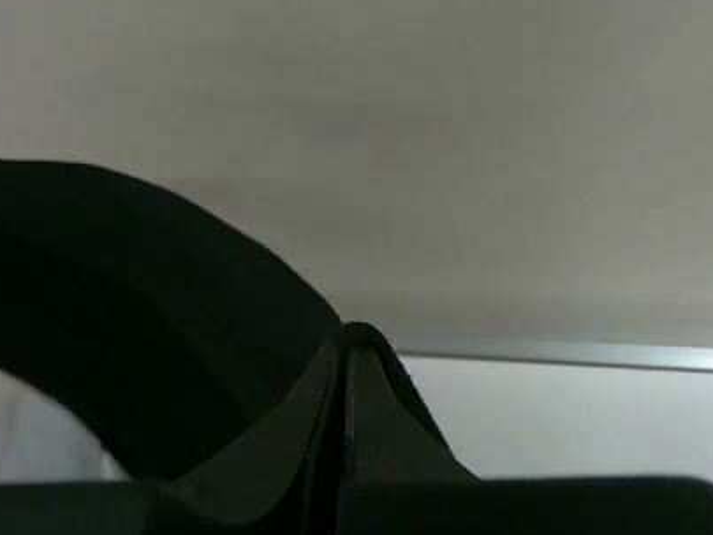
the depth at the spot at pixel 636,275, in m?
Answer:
0.536 meters
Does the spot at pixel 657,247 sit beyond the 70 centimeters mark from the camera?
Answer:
no
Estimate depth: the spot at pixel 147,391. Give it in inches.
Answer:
10.3 inches
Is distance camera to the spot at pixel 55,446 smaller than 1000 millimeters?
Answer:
yes
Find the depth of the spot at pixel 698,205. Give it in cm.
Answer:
44.8 centimeters
